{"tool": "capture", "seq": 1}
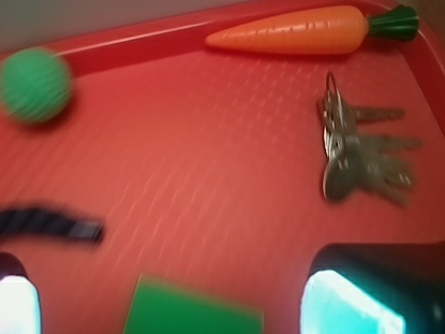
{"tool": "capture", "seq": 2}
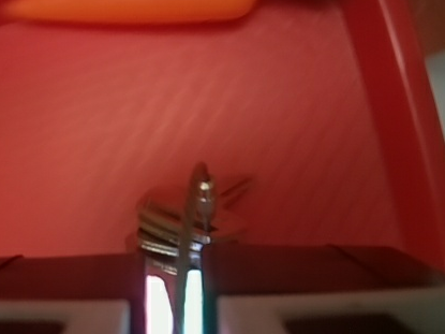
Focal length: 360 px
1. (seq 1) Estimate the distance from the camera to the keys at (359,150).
Looking through the camera, the keys at (359,150) are about 21.1 cm away.
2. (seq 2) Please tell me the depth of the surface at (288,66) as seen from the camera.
The camera sees the surface at (288,66) at a depth of 14.2 cm.
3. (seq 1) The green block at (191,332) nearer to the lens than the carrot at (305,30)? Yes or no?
yes
